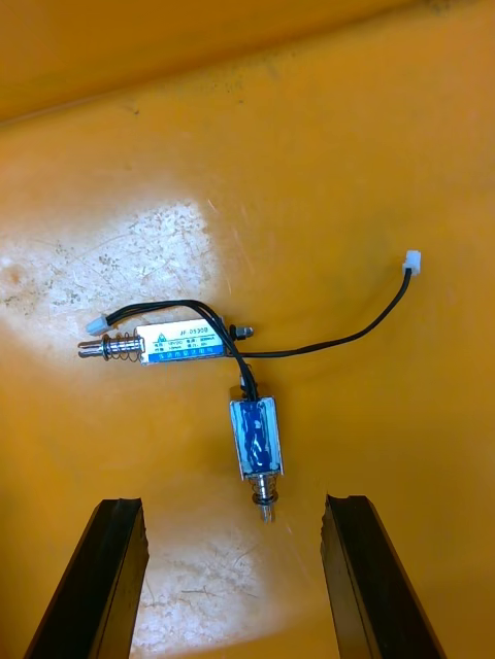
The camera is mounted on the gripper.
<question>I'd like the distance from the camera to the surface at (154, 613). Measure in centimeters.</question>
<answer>16.0 centimeters</answer>
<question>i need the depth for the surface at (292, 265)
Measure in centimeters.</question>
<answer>15.0 centimeters</answer>
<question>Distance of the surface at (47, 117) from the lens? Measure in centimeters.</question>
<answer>14.7 centimeters</answer>
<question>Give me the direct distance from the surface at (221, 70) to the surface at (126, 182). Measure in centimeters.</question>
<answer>5.3 centimeters</answer>
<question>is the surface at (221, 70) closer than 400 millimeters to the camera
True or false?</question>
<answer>true</answer>
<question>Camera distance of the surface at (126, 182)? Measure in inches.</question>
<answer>5.8 inches</answer>
